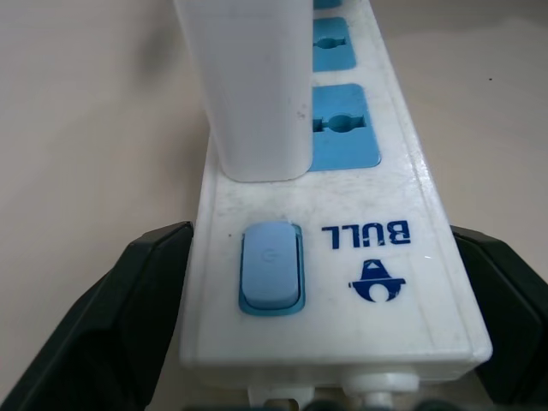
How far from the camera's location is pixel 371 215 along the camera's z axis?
7.8cm

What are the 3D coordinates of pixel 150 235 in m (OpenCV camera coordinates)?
(-0.032, 0.007, 0.087)

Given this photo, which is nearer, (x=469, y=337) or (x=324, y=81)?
(x=469, y=337)

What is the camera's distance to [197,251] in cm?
7.6

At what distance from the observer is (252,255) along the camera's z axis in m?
0.072

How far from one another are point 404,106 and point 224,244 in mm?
65

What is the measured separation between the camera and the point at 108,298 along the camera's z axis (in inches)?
2.50

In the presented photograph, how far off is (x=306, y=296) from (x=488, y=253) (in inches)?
1.61

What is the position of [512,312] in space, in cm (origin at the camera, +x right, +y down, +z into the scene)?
(4.7, 2.1, 6.5)

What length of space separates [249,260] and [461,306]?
1.68 inches

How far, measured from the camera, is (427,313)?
6.4 centimetres

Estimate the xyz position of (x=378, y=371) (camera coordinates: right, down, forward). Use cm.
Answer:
(2.0, 3.2, 6.5)

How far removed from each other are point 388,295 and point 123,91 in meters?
0.165

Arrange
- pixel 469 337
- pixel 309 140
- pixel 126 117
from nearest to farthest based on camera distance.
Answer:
pixel 469 337 < pixel 309 140 < pixel 126 117

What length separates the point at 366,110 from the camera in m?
0.094

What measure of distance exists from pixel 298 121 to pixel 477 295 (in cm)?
5.5

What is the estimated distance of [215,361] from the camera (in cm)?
6.3

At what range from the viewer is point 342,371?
2.58 inches

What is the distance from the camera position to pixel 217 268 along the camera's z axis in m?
0.073

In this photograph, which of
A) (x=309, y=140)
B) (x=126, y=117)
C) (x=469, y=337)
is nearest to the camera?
(x=469, y=337)

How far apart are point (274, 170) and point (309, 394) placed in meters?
0.051

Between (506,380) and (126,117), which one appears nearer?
(506,380)

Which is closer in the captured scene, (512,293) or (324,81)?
(512,293)
